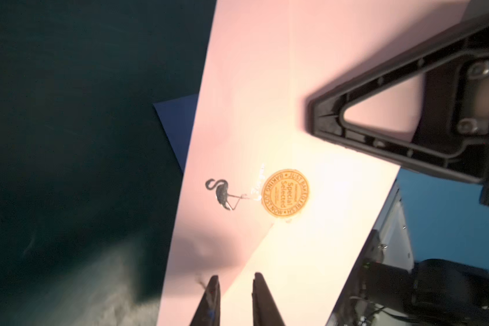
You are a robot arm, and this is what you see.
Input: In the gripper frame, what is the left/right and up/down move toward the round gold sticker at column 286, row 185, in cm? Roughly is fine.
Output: Right: 3 cm, then up: 3 cm.
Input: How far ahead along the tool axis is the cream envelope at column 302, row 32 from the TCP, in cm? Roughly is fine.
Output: Roughly 3 cm.
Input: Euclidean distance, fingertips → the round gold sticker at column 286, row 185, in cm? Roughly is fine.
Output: Roughly 5 cm.
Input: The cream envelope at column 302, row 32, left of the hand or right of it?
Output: Right.
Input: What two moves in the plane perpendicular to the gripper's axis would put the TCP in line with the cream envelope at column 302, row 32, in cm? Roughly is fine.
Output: Right: 3 cm, then up: 10 cm.
